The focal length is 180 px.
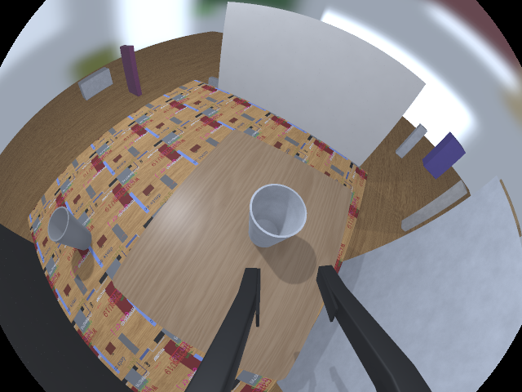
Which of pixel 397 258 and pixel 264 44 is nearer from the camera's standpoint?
pixel 264 44

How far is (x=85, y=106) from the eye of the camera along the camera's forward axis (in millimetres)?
1368

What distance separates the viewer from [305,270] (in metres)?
0.318

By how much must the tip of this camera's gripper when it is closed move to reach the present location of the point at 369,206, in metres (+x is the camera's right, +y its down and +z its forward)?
(0.916, 0.035, 1.260)

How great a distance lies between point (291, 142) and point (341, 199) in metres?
0.206

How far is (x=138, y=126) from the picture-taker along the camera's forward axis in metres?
0.416

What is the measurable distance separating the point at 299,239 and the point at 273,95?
58.3cm

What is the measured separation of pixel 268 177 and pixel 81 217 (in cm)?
45.6

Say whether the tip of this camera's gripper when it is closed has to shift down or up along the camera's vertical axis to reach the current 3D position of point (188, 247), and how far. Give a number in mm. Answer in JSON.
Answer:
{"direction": "down", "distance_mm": 39}

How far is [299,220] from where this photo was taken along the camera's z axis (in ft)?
0.869

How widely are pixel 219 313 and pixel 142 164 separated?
36.0 centimetres

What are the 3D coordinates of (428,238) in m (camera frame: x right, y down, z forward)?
(0.584, 0.146, 0.426)

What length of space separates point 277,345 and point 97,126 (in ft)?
7.265

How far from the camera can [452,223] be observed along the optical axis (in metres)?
0.339

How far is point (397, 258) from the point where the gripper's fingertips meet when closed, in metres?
0.693

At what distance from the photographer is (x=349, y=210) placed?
41.0cm

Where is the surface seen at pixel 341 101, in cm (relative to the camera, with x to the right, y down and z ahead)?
(28.2, -32.7, 52.6)

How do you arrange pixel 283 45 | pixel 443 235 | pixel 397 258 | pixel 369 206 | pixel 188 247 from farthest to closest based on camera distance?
pixel 369 206
pixel 397 258
pixel 283 45
pixel 443 235
pixel 188 247

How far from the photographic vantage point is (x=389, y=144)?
205.6 centimetres

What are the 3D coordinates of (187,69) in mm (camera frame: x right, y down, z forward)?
(-1065, -1851, 2040)

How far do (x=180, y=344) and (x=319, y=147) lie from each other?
57.7 centimetres

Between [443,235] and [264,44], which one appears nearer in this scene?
[443,235]

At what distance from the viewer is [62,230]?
193mm

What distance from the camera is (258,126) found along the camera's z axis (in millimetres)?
495

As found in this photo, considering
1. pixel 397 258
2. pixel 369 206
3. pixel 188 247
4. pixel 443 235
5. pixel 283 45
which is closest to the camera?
pixel 188 247

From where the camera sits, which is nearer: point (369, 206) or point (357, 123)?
point (357, 123)
